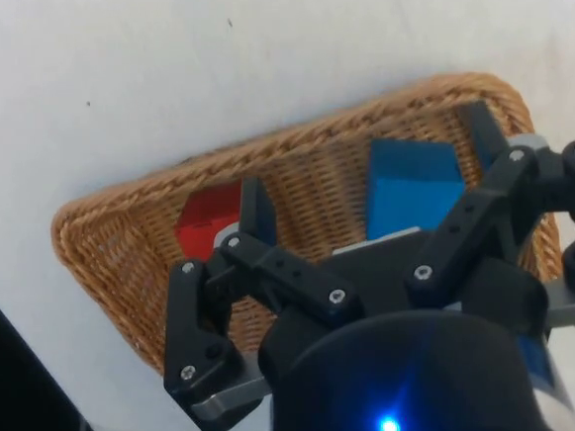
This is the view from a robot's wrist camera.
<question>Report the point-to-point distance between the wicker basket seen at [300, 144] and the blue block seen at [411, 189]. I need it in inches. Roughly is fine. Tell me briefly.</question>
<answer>That's roughly 3 in.</answer>
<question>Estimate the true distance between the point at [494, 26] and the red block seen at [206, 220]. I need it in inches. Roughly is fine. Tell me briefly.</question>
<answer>Close to 8 in.</answer>
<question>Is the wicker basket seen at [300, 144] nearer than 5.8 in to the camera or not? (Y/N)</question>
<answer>N</answer>
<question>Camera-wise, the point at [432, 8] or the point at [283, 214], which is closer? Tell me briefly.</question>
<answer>It's the point at [432, 8].</answer>
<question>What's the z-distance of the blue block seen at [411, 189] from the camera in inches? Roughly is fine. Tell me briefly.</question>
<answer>About 13 in.</answer>
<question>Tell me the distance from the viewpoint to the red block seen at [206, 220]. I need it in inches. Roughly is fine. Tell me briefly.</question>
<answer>It's roughly 14 in from the lens.</answer>
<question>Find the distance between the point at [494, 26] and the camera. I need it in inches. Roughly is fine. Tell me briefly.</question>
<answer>It's about 14 in away.</answer>
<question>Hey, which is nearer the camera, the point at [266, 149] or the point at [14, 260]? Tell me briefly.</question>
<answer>Pretty sure it's the point at [266, 149].</answer>
